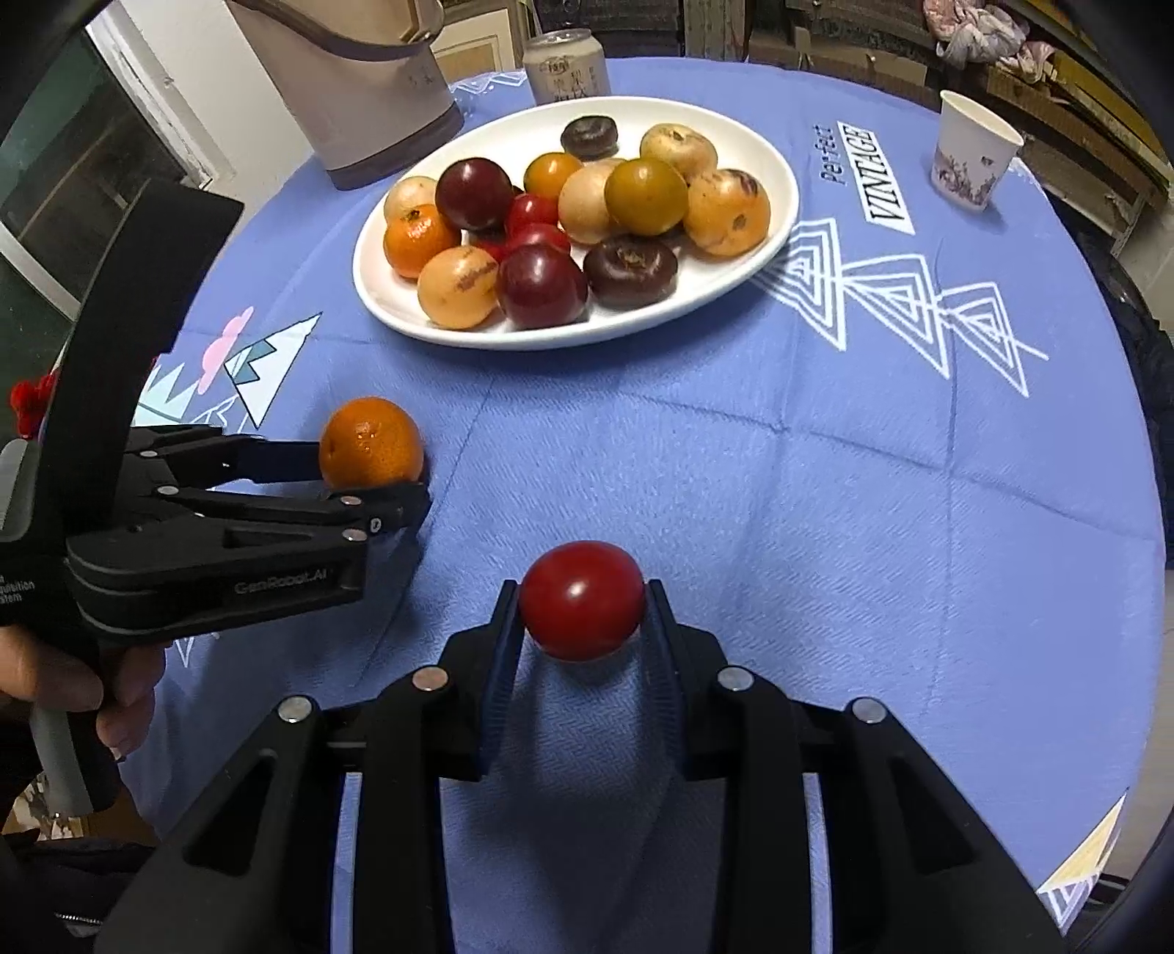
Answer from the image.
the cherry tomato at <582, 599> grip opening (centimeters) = 3.2
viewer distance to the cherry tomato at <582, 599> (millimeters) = 104
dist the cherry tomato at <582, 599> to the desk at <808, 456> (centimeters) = 11.7
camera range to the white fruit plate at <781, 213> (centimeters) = 17.7
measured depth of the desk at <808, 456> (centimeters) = 16.6
